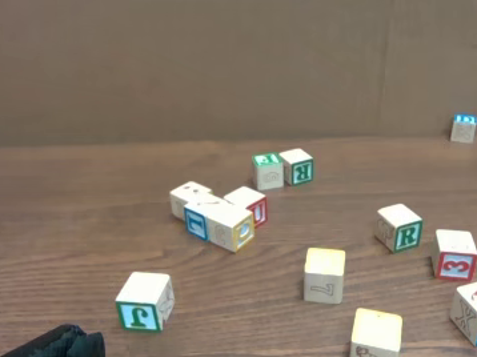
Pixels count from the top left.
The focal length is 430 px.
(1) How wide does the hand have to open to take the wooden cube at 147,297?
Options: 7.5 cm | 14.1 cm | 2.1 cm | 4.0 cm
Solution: 4.0 cm
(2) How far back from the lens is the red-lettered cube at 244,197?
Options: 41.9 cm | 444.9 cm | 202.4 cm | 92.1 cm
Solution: 41.9 cm
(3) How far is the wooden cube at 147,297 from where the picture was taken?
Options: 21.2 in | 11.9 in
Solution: 11.9 in
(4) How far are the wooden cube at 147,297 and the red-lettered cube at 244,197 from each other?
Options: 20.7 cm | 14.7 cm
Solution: 14.7 cm
